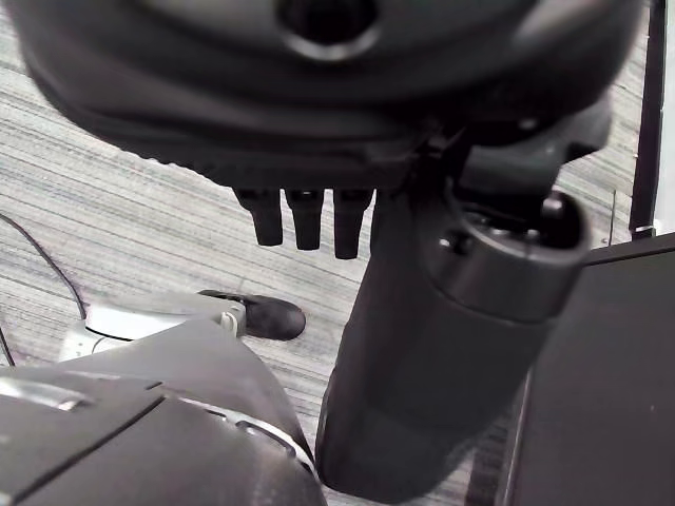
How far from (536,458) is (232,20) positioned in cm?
46.4

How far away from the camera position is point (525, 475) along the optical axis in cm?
35.9

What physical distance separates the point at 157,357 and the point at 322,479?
0.08 metres

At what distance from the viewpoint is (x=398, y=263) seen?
6.2 centimetres

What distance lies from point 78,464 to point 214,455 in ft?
0.08

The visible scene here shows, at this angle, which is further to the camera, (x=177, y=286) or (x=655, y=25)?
(x=655, y=25)

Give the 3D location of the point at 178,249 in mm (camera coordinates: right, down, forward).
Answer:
(-279, -25, 555)

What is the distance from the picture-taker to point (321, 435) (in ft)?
0.33

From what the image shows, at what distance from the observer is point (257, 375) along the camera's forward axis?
14.7 centimetres

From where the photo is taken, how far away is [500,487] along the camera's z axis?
38.7cm

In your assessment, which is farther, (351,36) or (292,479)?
(292,479)

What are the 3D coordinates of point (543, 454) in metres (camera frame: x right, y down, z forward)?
(0.223, 0.209, 0.346)

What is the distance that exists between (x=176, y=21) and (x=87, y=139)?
679 mm

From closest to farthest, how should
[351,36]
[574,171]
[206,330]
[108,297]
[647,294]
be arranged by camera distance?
[351,36], [206,330], [647,294], [108,297], [574,171]

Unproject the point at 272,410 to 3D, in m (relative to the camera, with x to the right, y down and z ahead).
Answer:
(-0.022, 0.050, 0.108)

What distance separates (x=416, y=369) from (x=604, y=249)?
16.43 inches

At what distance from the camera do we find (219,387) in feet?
0.36

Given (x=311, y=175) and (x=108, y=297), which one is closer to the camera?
(x=311, y=175)

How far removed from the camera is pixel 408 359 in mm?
62

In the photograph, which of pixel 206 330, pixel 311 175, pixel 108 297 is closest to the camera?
pixel 311 175

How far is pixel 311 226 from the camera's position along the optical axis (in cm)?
14.4

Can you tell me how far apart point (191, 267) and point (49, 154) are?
0.30m

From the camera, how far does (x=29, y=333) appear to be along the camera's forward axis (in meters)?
0.50
